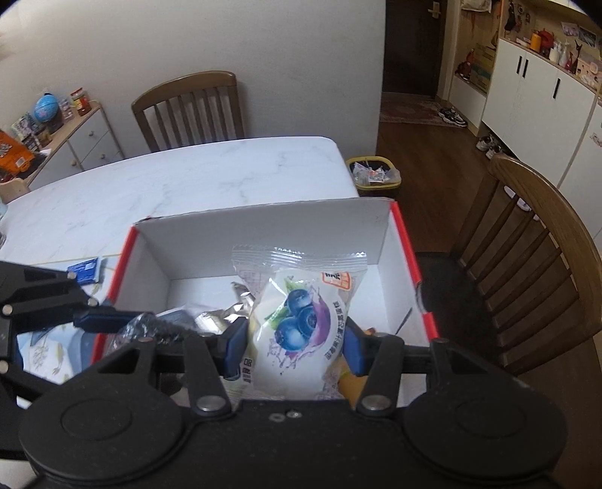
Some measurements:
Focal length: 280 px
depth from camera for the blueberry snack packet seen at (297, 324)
121 mm or so.
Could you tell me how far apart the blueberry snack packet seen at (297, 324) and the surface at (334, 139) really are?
Around 1238 mm.
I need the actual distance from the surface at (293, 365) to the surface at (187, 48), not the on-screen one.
Just about 1170 mm.
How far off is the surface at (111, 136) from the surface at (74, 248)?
Around 981 mm, point to point.
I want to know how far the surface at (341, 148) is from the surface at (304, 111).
About 262 mm, straight-line.
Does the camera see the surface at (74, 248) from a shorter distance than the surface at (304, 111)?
Yep.
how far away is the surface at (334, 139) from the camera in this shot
About 1205 mm from the camera.
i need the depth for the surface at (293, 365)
Around 116 mm.
